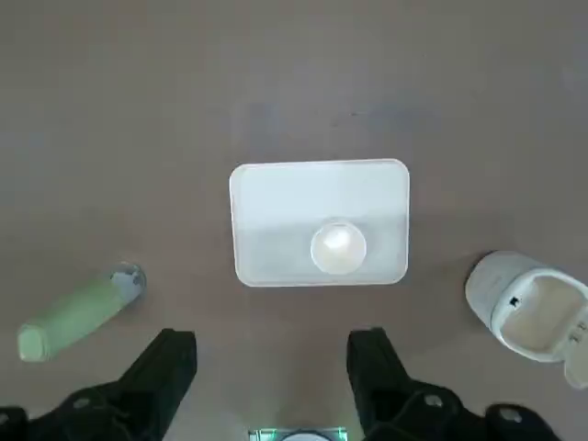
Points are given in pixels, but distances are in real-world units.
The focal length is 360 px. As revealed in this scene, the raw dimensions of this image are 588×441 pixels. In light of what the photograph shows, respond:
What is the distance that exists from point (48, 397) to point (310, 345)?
554 millimetres

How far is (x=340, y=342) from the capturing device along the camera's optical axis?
0.66 metres

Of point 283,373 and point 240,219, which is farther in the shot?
point 283,373

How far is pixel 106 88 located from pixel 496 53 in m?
0.64

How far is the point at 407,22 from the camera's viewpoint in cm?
55.6

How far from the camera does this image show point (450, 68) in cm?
56.4

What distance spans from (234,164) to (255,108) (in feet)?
0.33

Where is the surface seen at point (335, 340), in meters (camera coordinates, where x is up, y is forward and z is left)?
(-0.217, 0.664, -0.073)

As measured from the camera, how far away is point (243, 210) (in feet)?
2.04

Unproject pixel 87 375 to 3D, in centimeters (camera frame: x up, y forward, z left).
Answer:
(-30.5, 71.0, 42.2)

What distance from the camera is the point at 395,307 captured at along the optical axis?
0.65 metres

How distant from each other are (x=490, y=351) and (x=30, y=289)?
87.9cm

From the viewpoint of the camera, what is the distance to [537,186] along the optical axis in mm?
590

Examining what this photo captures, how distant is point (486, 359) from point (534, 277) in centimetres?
24.3

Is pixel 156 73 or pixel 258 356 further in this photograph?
pixel 258 356

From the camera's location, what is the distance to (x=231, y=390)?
0.70 meters

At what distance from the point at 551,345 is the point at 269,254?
458 millimetres

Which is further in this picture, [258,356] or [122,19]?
[258,356]

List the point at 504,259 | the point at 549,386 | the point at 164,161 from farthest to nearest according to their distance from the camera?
1. the point at 549,386
2. the point at 164,161
3. the point at 504,259

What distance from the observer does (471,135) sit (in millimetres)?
581

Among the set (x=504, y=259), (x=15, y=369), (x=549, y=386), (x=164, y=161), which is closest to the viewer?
(x=504, y=259)

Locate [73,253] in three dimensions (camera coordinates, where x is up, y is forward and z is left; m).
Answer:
(-0.054, 0.661, 0.418)

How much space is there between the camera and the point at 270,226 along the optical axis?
2.052 feet
